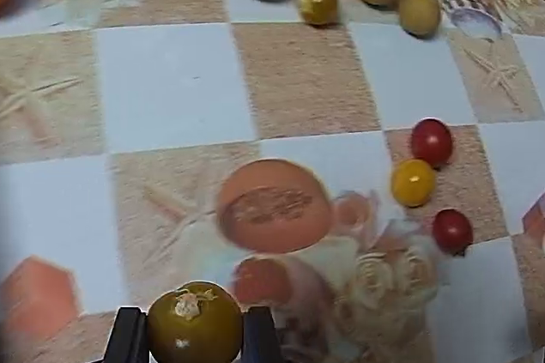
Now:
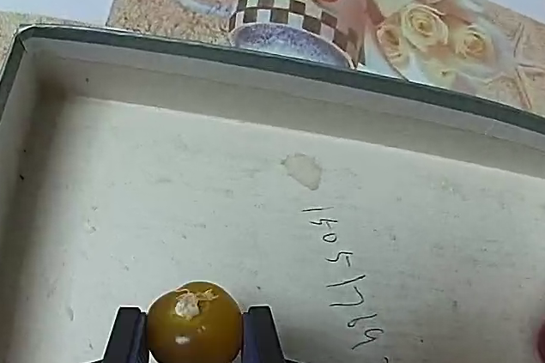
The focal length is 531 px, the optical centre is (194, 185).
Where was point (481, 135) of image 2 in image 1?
out of view
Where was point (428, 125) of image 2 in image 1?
out of view
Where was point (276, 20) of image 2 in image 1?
out of view
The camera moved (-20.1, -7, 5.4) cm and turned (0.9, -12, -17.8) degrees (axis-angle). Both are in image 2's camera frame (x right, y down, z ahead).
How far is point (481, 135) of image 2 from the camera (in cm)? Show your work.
In image 1: out of view, so can't triangulate
Depth by eye: about 15.9 cm
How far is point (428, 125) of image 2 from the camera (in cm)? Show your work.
In image 1: out of view, so can't triangulate
Depth by eye: about 16.0 cm
